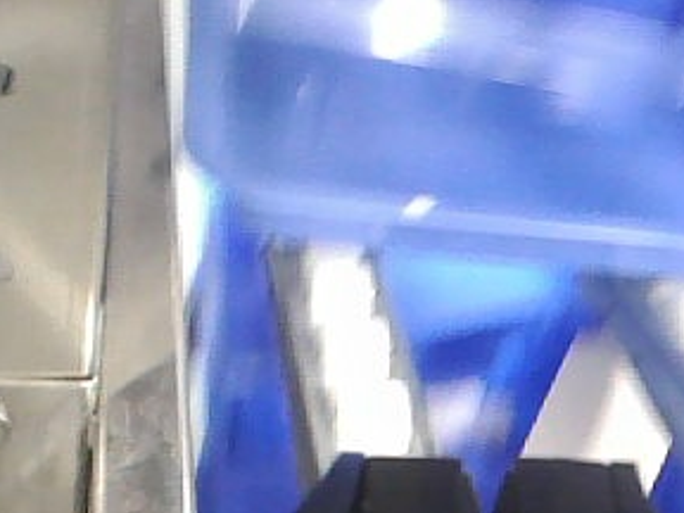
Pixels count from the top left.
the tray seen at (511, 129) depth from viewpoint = 56.3 cm
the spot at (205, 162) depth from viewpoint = 43.0 cm
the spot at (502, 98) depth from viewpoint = 59.5 cm
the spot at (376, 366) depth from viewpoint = 38.3 cm
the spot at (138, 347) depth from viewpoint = 32.6 cm
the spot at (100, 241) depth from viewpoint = 27.1 cm
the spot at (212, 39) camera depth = 54.7 cm
